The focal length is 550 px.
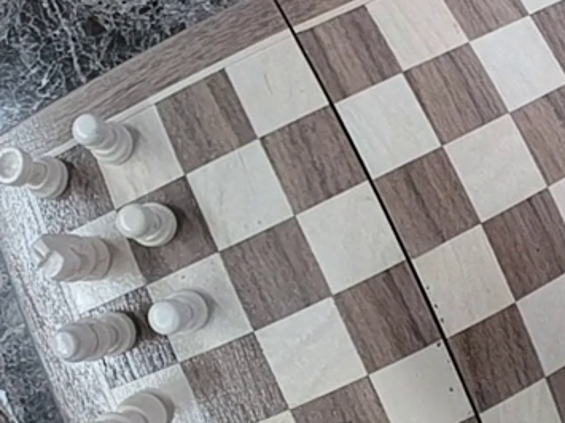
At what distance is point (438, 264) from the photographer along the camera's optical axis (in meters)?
0.184

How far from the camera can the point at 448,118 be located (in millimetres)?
189

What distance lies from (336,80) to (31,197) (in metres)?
0.127

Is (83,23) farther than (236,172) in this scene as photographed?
Yes

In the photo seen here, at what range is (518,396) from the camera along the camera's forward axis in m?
0.176

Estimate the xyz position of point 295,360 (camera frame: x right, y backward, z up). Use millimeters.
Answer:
(5, -185, -52)

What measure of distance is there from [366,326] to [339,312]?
0.035ft

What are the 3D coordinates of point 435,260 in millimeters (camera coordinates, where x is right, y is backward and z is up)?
(53, -184, -17)

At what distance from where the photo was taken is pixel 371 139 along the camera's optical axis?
0.191m

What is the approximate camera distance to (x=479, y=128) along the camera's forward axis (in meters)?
0.188

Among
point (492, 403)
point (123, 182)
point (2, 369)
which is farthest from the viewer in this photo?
point (2, 369)

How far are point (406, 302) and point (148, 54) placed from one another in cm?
13.4

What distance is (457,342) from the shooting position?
0.591 ft

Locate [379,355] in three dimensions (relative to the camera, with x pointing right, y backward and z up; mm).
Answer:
(34, -182, -50)

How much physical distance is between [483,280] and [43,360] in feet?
0.545

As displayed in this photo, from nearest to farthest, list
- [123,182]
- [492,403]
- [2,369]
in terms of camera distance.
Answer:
1. [492,403]
2. [123,182]
3. [2,369]

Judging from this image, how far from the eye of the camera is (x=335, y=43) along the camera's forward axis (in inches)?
7.69

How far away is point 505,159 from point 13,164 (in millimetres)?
174

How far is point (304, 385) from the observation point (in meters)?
0.184

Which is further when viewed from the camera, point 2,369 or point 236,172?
point 2,369

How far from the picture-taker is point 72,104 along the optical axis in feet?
0.667

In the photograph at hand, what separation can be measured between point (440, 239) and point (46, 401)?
178 millimetres
